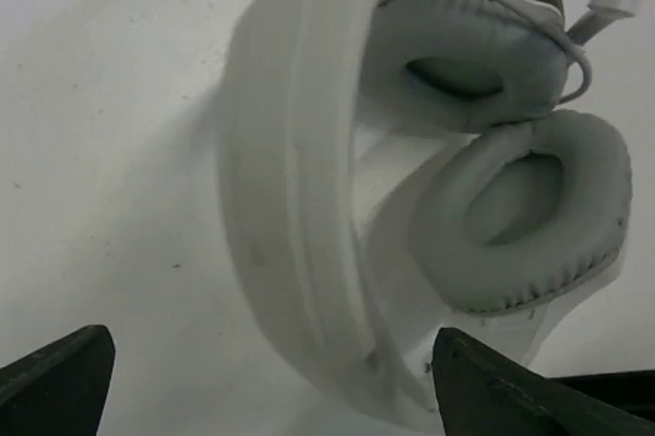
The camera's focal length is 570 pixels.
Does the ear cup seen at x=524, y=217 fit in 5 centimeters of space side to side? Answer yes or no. no
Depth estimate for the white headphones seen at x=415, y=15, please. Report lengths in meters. ~0.212 meters
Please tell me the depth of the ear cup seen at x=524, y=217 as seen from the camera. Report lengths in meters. ~0.254 meters
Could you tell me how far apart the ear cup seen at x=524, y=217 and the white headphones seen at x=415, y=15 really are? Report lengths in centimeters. ~10.1 centimeters
